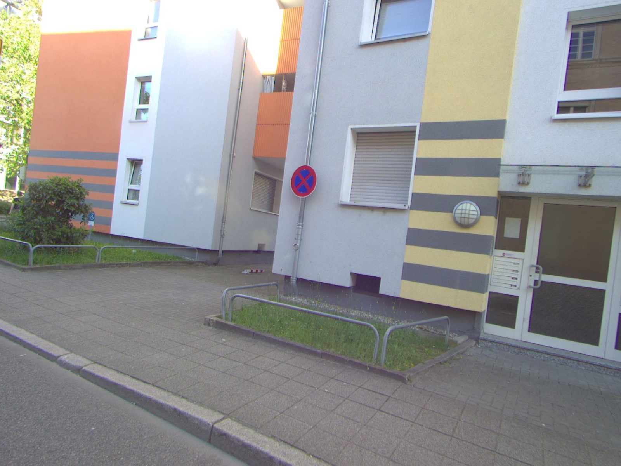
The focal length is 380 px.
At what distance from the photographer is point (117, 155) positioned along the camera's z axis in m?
13.7

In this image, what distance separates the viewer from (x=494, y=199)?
5.71m

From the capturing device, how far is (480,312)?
571 centimetres

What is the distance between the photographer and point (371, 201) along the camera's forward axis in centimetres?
696

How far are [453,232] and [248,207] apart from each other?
28.4 ft

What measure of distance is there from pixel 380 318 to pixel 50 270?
7037 mm

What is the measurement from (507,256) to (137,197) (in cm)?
1206

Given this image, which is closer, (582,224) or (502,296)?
(502,296)

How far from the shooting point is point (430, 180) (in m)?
6.21

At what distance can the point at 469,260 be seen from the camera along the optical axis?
5.85 metres

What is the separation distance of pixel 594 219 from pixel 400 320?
12.4 feet

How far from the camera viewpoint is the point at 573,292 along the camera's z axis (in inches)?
218

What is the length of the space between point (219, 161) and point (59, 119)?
8.19 metres

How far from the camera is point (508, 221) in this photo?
6055mm

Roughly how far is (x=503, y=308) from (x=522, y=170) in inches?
79.8

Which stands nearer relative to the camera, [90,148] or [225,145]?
[225,145]

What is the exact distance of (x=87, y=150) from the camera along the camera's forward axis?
14.4 m

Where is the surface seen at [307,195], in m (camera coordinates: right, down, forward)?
(-0.05, -0.67, 7.07)

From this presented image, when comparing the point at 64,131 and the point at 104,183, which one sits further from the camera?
the point at 64,131

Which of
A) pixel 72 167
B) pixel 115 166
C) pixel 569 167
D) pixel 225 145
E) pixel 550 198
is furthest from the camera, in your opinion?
pixel 72 167

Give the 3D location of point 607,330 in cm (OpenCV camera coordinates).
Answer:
(411, 130, 532)

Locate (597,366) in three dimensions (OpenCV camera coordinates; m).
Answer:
(3.80, 1.70, 5.07)

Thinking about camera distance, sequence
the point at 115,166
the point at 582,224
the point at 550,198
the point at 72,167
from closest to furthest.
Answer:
the point at 550,198 < the point at 582,224 < the point at 115,166 < the point at 72,167
